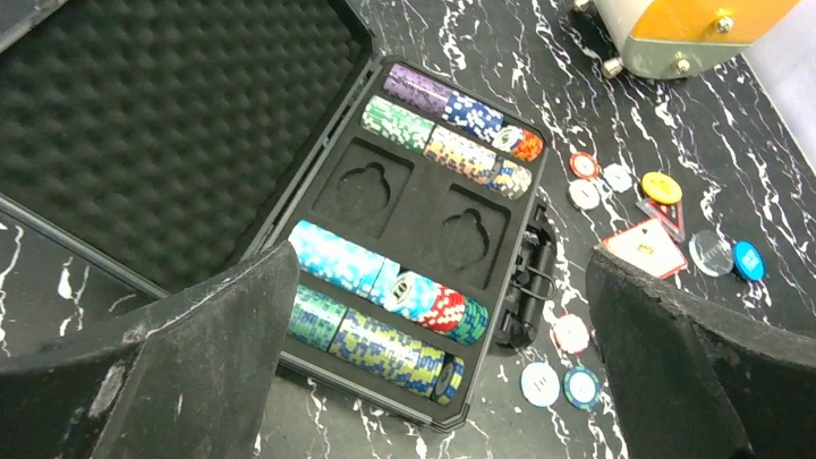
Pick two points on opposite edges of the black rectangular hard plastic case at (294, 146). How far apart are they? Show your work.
Actual size ~ 40.2 cm
Edges: (39, 12), (514, 262)
Size in the image = sqrt((514 - 39)**2 + (262 - 12)**2) = 537 px
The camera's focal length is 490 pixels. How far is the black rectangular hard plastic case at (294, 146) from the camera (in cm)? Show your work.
Depth = focal length * actual size / size in the image = 490 * 40.2 / 537 = 36.7 cm
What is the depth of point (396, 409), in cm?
37.9
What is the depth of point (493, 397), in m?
0.46
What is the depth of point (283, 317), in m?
0.14
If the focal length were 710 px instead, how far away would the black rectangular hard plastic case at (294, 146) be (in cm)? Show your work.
Depth = focal length * actual size / size in the image = 710 * 40.2 / 537 = 53.2 cm
